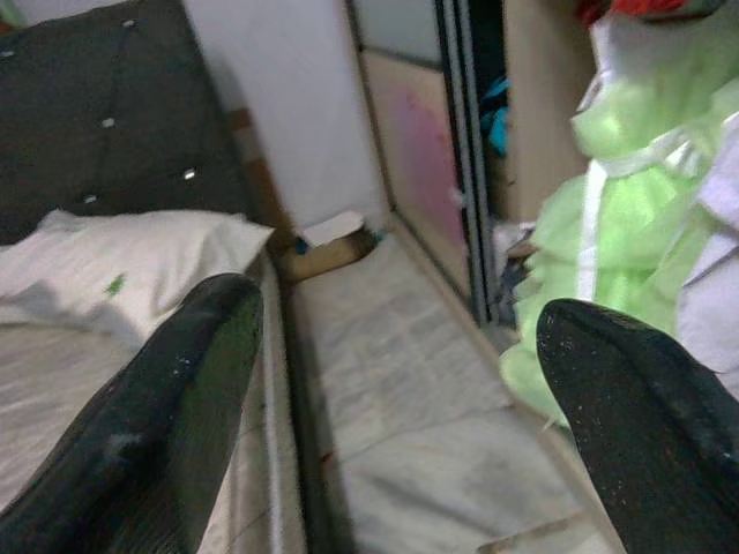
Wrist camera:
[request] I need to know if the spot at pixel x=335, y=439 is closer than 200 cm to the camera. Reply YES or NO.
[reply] YES.
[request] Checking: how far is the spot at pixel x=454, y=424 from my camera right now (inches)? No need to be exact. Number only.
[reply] 41
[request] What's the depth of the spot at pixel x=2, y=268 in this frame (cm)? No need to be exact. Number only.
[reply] 104
